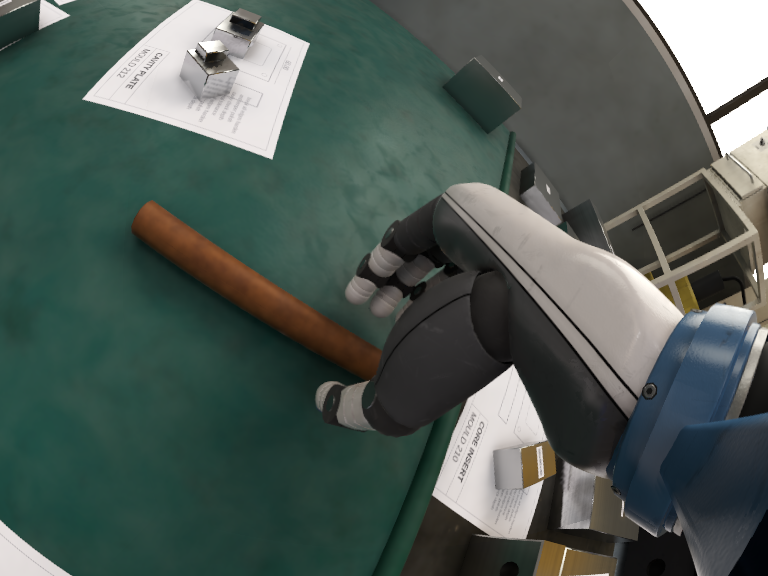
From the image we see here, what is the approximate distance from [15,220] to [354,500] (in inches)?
12.99

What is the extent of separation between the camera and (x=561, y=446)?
0.247 feet

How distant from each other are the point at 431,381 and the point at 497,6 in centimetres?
184.2

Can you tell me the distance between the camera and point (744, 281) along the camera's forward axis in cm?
136.4

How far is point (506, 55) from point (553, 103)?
349mm

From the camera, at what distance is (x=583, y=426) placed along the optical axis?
0.221 ft

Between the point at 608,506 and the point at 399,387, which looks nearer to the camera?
the point at 399,387

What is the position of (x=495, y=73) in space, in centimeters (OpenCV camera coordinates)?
(27.3, -52.6, 66.6)

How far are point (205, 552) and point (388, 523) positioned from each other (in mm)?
144

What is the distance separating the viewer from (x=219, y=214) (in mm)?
240

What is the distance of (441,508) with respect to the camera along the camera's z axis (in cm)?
27.9

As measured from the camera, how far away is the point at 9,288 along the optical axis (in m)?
0.116

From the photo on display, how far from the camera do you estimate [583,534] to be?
36.5 centimetres

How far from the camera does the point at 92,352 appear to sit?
0.148 m

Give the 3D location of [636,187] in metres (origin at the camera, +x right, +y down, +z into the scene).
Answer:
(1.452, -0.578, 1.465)

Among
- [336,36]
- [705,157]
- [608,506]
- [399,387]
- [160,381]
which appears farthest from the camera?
[705,157]

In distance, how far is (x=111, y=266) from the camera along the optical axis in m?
0.173

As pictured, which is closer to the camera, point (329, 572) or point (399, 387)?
point (399, 387)

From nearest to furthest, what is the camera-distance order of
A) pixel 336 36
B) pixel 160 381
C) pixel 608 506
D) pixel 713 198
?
pixel 160 381 < pixel 608 506 < pixel 336 36 < pixel 713 198

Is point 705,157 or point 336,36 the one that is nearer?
point 336,36

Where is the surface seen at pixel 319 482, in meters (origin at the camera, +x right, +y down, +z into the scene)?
(-0.046, 0.139, 0.207)

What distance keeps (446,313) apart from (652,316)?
0.062m

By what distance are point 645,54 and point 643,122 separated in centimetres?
37.5
